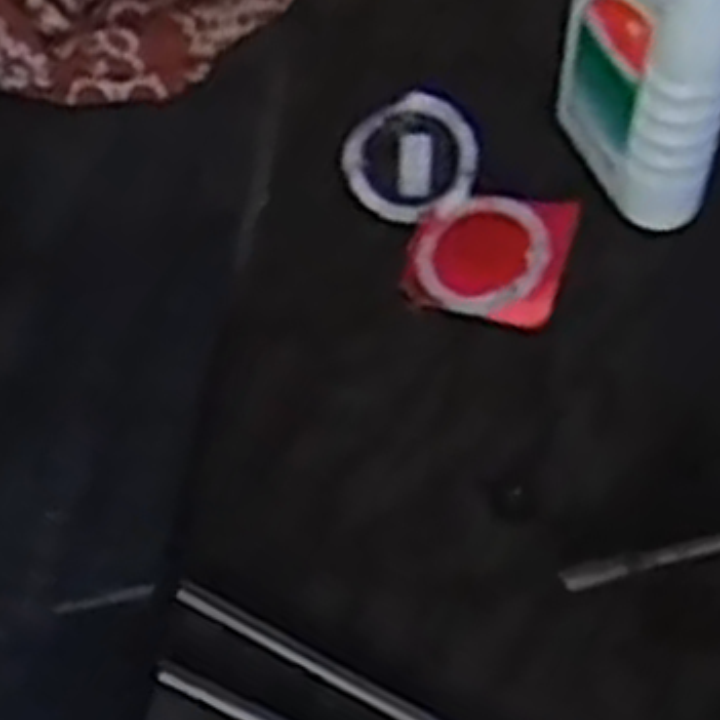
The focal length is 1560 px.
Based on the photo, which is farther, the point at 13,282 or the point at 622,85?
the point at 622,85

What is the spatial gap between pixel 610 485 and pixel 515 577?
9.6 centimetres

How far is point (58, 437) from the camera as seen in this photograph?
0.386 metres

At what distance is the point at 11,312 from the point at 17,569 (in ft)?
0.321

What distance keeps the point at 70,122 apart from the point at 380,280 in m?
0.334

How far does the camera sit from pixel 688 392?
783mm

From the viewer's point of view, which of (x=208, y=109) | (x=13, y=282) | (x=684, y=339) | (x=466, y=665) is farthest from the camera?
(x=684, y=339)

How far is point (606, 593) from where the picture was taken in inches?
27.28

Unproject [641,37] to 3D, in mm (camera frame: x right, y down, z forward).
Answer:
(125, -142, 702)

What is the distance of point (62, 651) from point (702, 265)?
0.535 m

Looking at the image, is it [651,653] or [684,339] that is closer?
[651,653]

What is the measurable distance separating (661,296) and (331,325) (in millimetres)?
170

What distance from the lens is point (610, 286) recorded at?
2.624 ft

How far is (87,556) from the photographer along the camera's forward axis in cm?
36.2

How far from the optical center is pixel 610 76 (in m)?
0.747

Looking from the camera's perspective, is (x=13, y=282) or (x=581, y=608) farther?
(x=581, y=608)

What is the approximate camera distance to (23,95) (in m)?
0.487

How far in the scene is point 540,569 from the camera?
2.295 feet

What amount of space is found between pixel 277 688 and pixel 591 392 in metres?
0.224

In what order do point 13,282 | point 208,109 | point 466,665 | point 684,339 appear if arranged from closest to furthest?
point 13,282 → point 208,109 → point 466,665 → point 684,339

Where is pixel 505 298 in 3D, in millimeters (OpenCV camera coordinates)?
(72, -30, 775)

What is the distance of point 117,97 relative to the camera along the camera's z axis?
0.488 m

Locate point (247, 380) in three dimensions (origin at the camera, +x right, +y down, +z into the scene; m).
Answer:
(-0.057, 0.011, 0.797)
